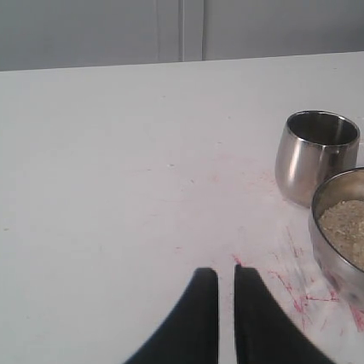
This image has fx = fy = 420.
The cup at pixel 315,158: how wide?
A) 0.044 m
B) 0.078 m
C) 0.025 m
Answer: B)
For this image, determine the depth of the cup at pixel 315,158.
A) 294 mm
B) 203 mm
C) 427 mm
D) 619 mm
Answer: C)
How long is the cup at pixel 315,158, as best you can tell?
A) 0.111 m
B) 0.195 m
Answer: A)
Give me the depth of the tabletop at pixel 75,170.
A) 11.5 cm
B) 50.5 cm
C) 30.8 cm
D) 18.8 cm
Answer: B)
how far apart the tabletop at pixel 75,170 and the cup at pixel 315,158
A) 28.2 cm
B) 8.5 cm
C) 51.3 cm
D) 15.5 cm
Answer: A)
